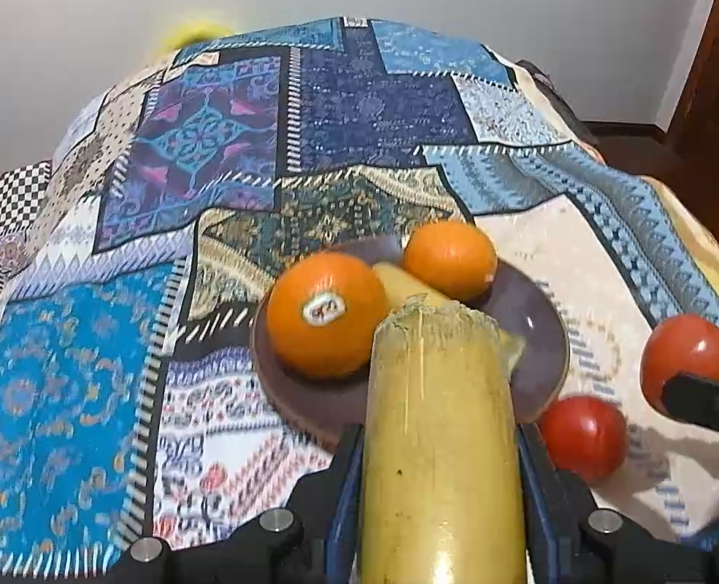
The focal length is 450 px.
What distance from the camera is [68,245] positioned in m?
0.38

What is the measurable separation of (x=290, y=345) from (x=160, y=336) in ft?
0.40

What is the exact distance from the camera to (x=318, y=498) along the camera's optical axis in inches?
3.38

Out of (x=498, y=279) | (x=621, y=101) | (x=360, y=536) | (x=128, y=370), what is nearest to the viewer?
(x=360, y=536)

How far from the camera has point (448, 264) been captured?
277 millimetres

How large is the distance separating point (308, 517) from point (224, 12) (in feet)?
4.61

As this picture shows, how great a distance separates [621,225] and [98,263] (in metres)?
0.47

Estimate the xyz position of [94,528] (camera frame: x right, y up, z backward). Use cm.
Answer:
(-13.9, -11.1, -17.2)

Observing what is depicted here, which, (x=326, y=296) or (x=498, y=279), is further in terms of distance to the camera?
(x=498, y=279)

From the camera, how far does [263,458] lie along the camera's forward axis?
22.1cm

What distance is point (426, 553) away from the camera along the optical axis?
0.236 ft

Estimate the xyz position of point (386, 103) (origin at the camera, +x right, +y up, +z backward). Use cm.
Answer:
(2.5, 22.5, -50.3)

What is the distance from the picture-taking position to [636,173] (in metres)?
1.62

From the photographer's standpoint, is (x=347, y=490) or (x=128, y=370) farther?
(x=128, y=370)

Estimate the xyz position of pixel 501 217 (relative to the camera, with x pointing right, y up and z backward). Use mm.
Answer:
(119, 64, -366)

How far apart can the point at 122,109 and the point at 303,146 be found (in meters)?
0.30

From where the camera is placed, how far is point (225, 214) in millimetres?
376

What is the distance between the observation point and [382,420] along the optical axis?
0.10m

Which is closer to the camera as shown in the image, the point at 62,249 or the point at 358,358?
the point at 358,358

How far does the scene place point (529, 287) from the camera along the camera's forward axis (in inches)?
11.63

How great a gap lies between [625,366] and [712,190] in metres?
1.93

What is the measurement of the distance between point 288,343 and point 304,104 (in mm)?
356

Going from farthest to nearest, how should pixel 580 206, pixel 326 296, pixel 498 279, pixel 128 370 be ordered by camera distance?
pixel 580 206 → pixel 498 279 → pixel 128 370 → pixel 326 296
